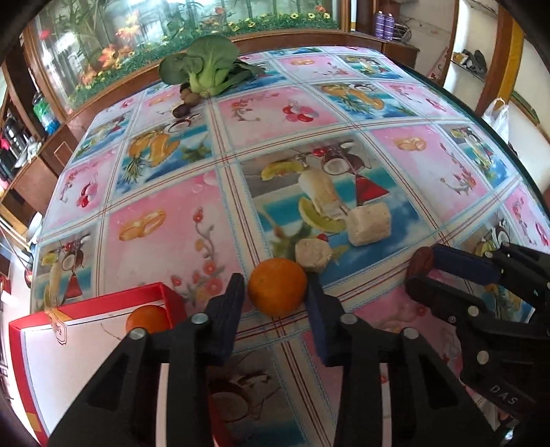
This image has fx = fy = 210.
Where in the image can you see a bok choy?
(206, 67)
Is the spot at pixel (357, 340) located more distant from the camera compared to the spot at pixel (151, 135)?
no
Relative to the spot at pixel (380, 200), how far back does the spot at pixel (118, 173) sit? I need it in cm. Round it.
5
